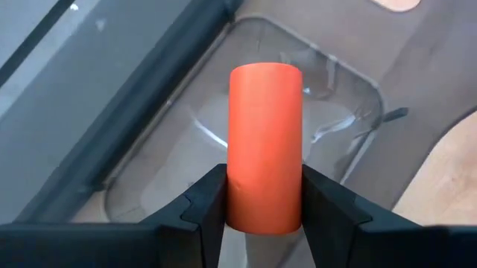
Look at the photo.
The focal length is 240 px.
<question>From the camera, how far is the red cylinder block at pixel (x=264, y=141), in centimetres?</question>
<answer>The camera is 8.7 centimetres from the red cylinder block at pixel (x=264, y=141).</answer>
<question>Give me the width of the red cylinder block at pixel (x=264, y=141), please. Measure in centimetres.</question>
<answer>About 2.8 centimetres.</answer>
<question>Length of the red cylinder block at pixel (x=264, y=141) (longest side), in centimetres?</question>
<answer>around 6.2 centimetres</answer>
